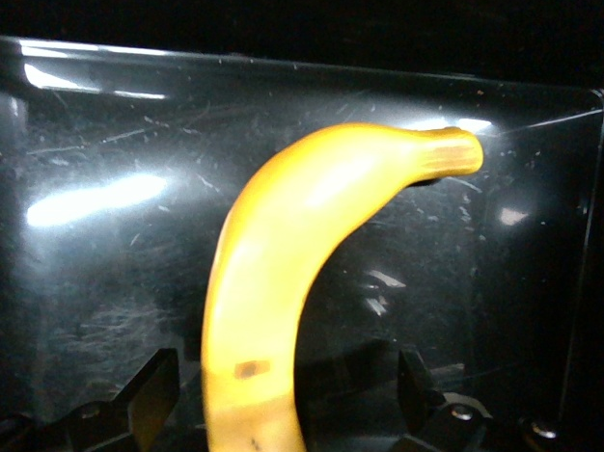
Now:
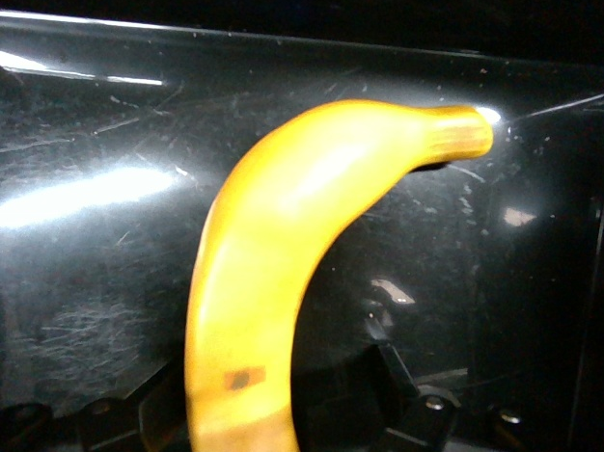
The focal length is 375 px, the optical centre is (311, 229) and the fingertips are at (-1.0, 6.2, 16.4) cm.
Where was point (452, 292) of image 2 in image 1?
[452, 292]
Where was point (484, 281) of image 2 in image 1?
[482, 282]
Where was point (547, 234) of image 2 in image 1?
[539, 238]
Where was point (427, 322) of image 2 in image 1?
[430, 319]
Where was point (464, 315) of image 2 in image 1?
[464, 313]
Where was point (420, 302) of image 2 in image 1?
[423, 301]
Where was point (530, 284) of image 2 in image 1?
[522, 285]
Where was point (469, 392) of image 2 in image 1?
[468, 383]
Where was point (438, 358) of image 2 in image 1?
[439, 352]
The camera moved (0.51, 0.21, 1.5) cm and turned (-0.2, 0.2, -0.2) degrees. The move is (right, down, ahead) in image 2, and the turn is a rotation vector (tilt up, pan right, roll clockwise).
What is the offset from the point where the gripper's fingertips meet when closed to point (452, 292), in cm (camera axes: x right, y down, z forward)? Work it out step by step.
In image 1: (452, 292)
Lens distortion: small
Corrected for the turn = (452, 292) rotated by (0.2, -0.2, 0.2) degrees = (450, 291)
Shift in x = 450 − 452 = -2 px, too small to triangulate
Estimated depth ≈ 14.7 cm
Right of the camera = (x − centre x) × depth / focal length = (452 − 311) × 14.7 / 375 = 5.5 cm
Down from the camera = (y − centre y) × depth / focal length = (292 − 229) × 14.7 / 375 = 2.5 cm
From the fingertips = (right, down, depth) − fingertips = (5.5, 2.5, 14.7) − (-1.0, 6.2, 16.4) = (6.5, -3.7, -1.7) cm
Would the fingertips close on that exact spot? no
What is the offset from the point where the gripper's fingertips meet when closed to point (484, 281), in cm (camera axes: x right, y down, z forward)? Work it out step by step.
In image 1: (482, 282)
Lens distortion: small
Corrected for the turn = (482, 282) rotated by (0.2, -0.2, 0.2) degrees = (480, 281)
Shift in x = 480 − 484 = -4 px, too small to triangulate
Estimated depth ≈ 14.7 cm
Right of the camera = (x − centre x) × depth / focal length = (484 − 311) × 14.7 / 375 = 6.8 cm
Down from the camera = (y − centre y) × depth / focal length = (281 − 229) × 14.7 / 375 = 2.0 cm
From the fingertips = (right, down, depth) − fingertips = (6.8, 2.0, 14.7) − (-1.0, 6.2, 16.4) = (7.8, -4.2, -1.7) cm
Would the fingertips close on that exact spot? no
